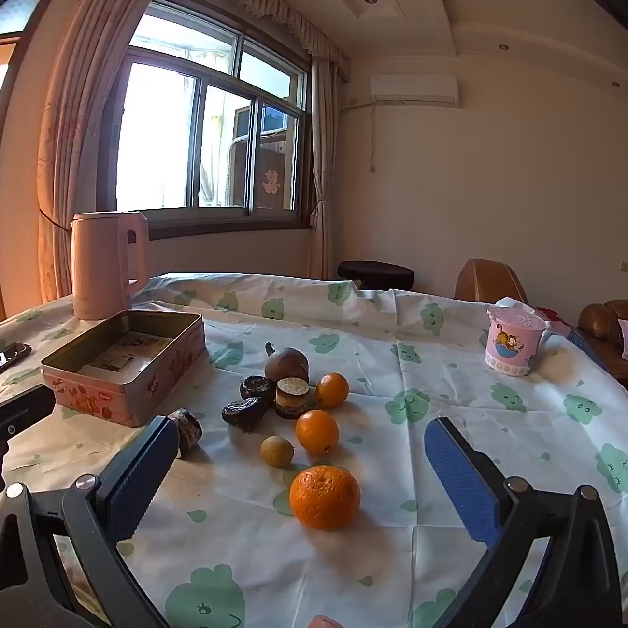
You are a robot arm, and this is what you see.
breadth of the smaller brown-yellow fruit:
2.6 centimeters
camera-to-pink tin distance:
34.0 centimeters
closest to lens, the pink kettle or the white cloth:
the white cloth
